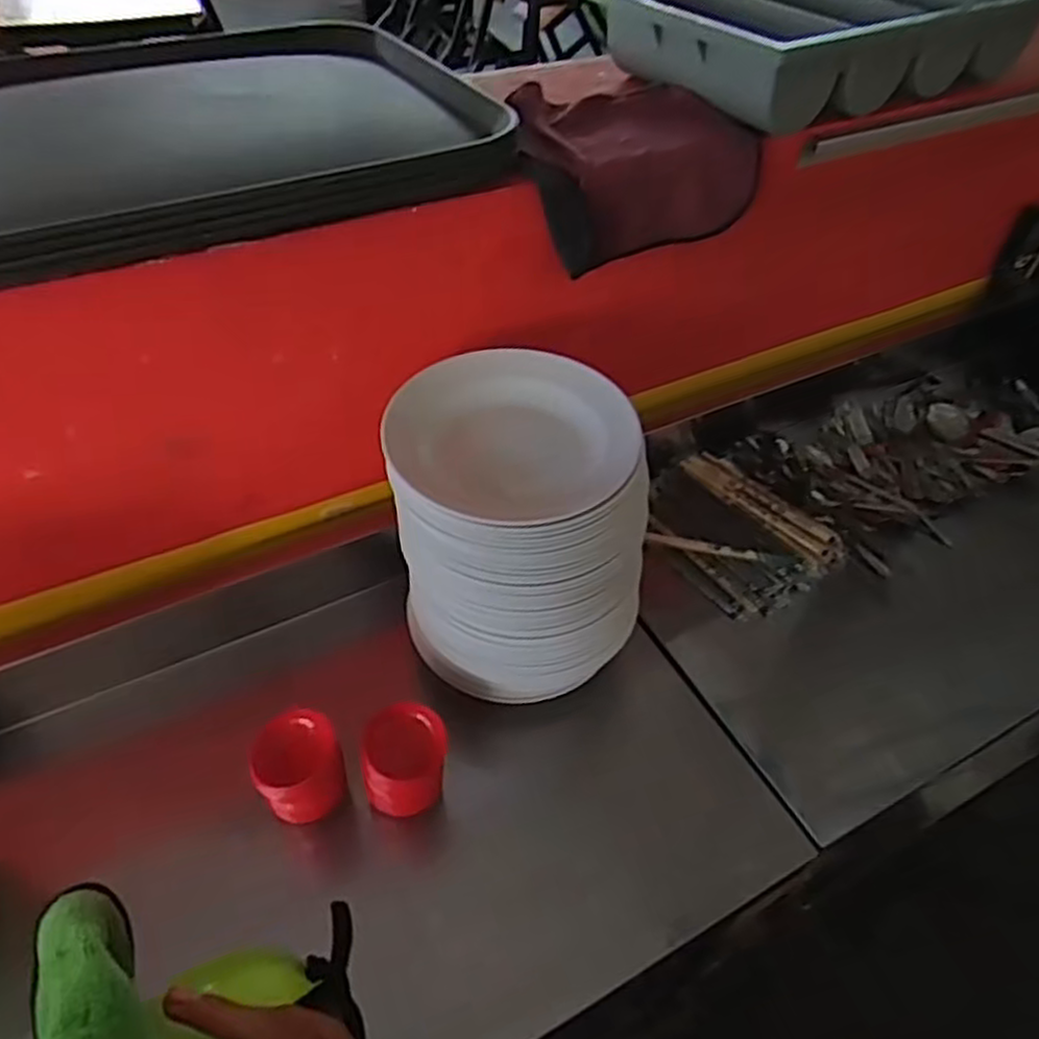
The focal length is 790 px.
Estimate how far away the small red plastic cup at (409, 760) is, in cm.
70.2
